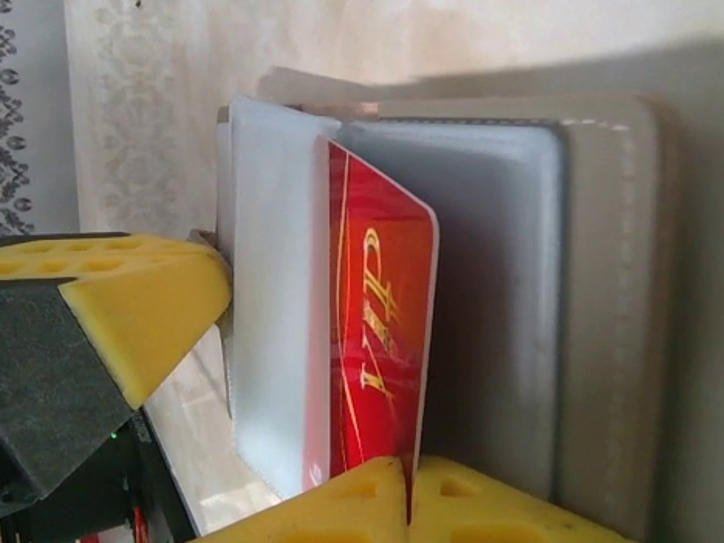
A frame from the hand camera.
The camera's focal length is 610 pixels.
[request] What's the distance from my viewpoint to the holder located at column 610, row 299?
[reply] Close to 68 mm.
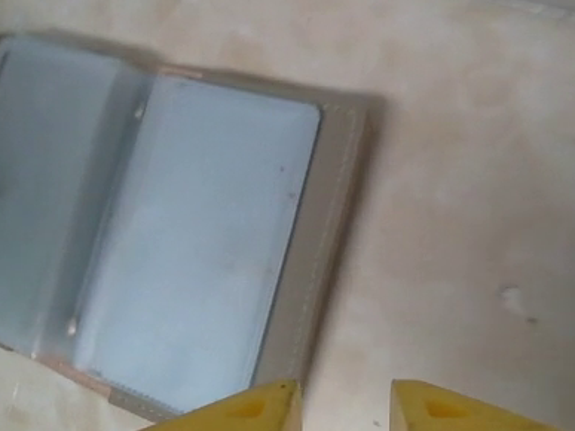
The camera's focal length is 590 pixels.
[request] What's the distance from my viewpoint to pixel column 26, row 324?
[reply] Close to 191 mm.
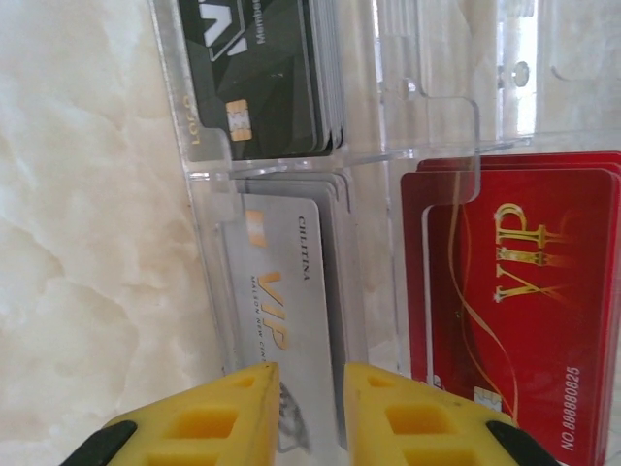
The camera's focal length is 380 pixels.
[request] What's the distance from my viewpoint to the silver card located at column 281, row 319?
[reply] Close to 120 mm.
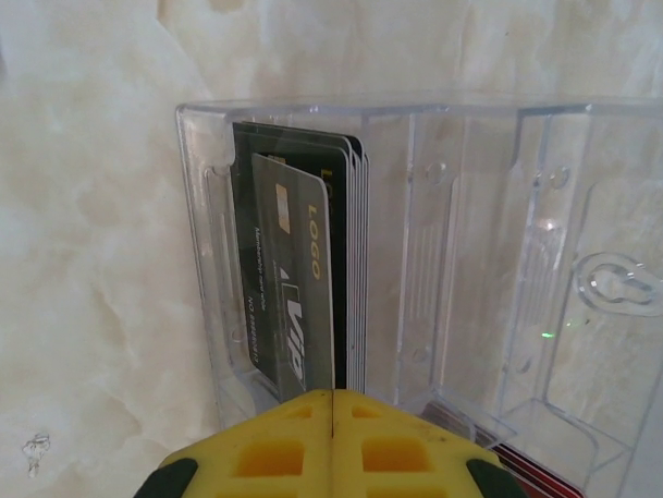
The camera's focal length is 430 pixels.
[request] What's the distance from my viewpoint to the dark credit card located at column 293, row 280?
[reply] Close to 114 mm.
